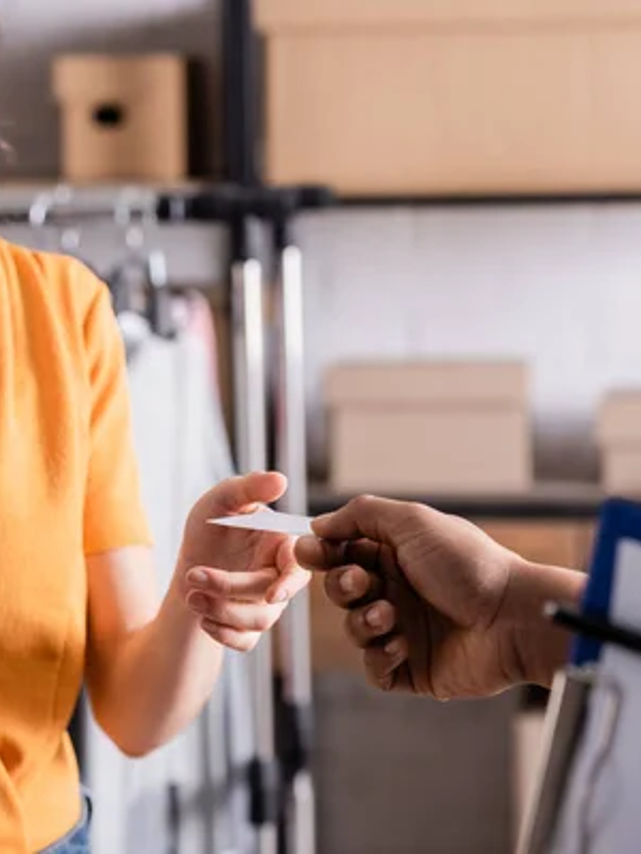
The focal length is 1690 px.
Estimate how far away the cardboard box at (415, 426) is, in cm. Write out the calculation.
Opposite edges: (327, 429), (531, 427)
Physical size: about 29.7 cm
Size in the image = sqrt((531 - 327)^2 + (429 - 427)^2) = 204 px
Distance from the camera = focal length * physical size / size in the image = 1690 * 29.7 / 204 = 246.0 cm
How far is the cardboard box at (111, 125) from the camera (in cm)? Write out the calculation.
Opposite edges: (60, 117), (187, 117)
Physical size: about 18.9 cm
Size in the image = 187 - 60 = 127 px
Distance from the camera = focal length * physical size / size in the image = 1690 * 18.9 / 127 = 251.5 cm
